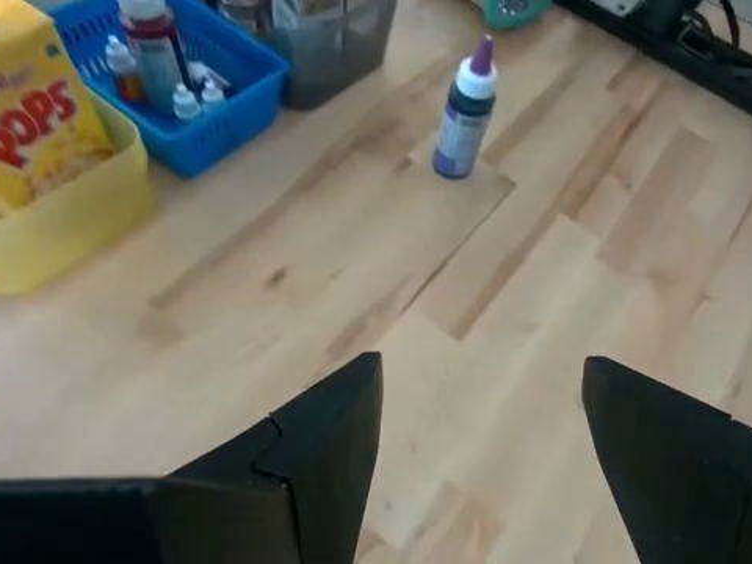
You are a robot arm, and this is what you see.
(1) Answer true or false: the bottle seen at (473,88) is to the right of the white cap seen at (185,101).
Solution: true
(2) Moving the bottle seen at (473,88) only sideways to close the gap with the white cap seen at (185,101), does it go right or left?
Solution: left
